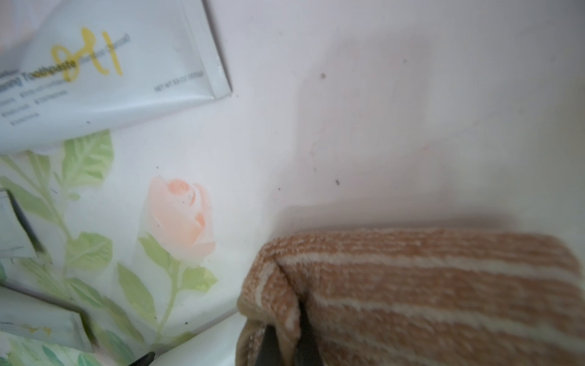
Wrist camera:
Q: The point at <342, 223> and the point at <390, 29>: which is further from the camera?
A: point at <342, 223>
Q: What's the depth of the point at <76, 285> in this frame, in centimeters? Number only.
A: 16.6
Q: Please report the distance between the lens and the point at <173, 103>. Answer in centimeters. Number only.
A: 8.7
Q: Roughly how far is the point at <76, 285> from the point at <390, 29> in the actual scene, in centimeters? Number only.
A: 25.8
